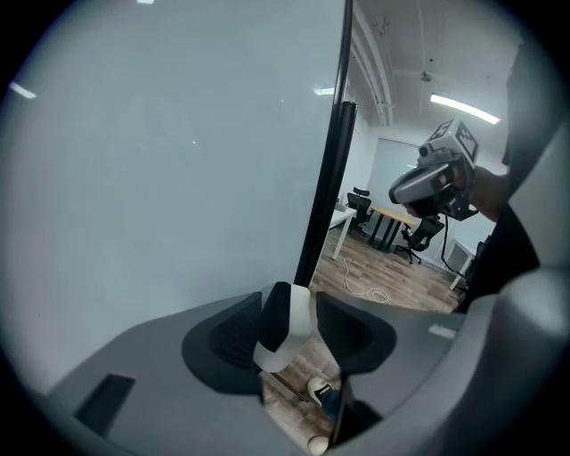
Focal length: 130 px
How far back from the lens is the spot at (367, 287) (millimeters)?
1456 mm
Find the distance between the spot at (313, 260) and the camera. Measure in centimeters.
20.0 cm
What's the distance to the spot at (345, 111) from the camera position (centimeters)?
11.9 cm
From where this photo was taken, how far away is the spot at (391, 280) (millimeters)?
1589 mm
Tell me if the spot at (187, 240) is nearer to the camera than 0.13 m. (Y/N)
Y
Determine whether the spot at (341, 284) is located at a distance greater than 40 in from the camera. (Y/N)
Y
